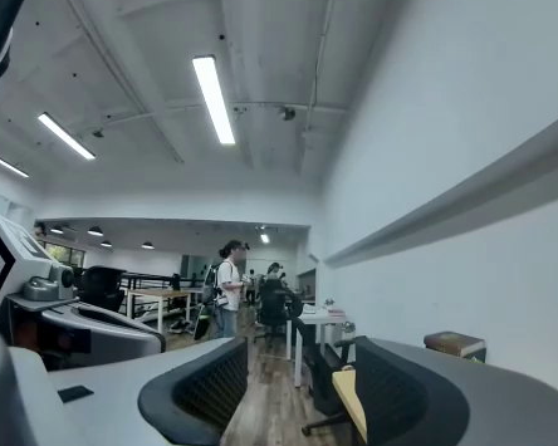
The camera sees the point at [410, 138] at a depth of 89.3 cm.
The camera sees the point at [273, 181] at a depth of 344.5 cm.
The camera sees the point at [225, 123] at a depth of 211.1 cm.
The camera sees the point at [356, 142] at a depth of 174.9 cm.
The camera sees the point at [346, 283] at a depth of 212.3 cm.
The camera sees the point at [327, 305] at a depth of 206.3 cm.
